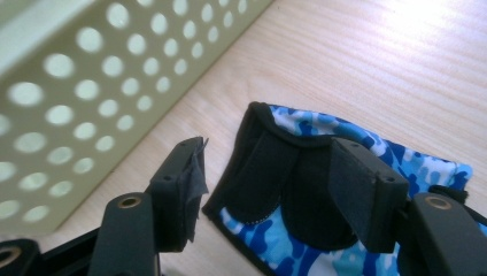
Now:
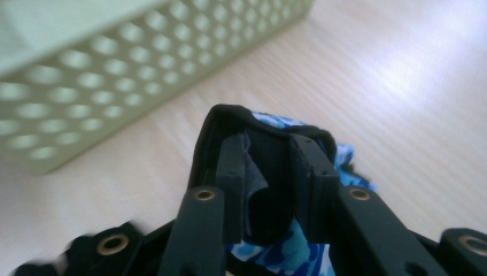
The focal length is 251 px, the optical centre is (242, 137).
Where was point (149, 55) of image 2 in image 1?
[128, 64]
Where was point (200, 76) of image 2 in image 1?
[199, 73]
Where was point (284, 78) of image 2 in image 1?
[299, 49]
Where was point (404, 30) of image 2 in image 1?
out of view
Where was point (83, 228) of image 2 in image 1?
out of view
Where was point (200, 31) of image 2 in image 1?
[183, 17]
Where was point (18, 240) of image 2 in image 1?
out of view
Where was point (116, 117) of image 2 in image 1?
[114, 148]
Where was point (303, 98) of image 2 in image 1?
[329, 66]
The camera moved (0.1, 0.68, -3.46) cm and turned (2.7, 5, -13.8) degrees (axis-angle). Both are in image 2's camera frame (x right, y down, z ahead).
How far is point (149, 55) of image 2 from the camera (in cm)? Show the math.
Match in image 1: (128, 64)
Lens distortion: small
Corrected for the turn = (128, 64) rotated by (-2.7, -5, 13.8) degrees = (123, 46)
Shift in x = 123 - 149 = -26 px
Pixels from centre = 123 - 242 = -119 px
Depth = (focal length * move right - pixels from centre * move ahead) / shift = (251 * 0.1 - (-119) * (-3.46)) / (-26) = (25.1 - 411.74) / (-26) = -386.64 / (-26) = 14.9 cm
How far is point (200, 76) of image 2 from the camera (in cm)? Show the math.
Match in image 1: (199, 73)
Lens distortion: small
Corrected for the turn = (199, 73) rotated by (-2.7, -5, 13.8) degrees = (192, 73)
Shift in x = 192 - 200 = -8 px, too small to triangulate
Estimated depth ~ 20.0 cm
